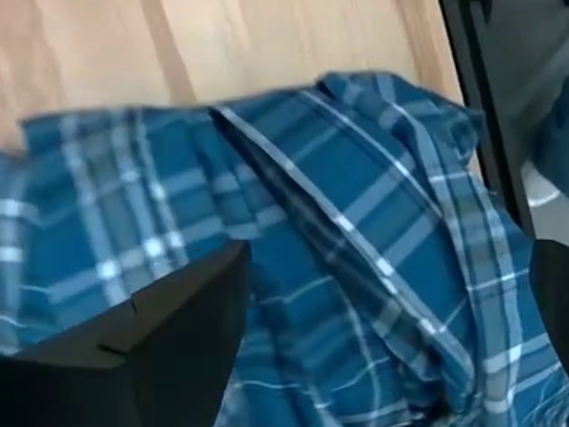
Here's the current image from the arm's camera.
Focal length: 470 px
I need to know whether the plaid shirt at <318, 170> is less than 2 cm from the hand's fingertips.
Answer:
No
